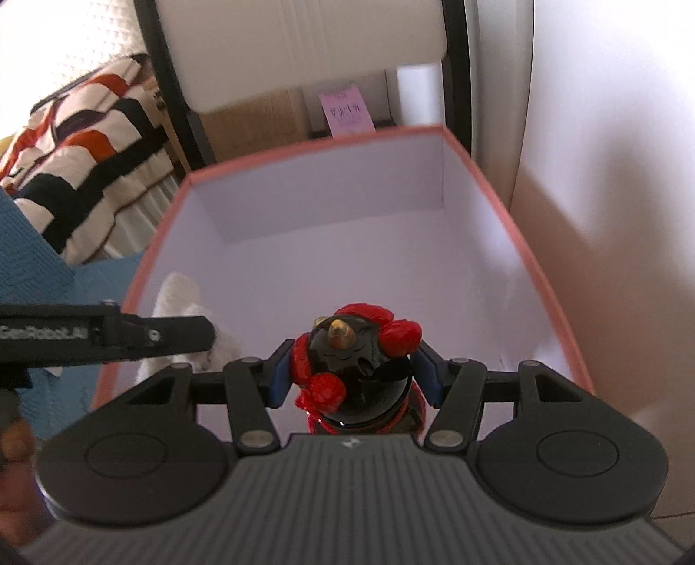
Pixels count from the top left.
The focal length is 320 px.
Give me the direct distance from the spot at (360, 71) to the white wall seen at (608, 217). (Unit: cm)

27.2 cm.

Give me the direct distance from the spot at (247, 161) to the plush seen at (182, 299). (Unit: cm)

20.2 cm.

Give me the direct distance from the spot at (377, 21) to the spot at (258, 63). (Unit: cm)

12.9 cm.

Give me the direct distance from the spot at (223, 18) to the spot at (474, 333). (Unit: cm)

40.0 cm.

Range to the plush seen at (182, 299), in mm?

190 mm.

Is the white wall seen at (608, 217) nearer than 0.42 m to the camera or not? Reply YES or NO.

YES.

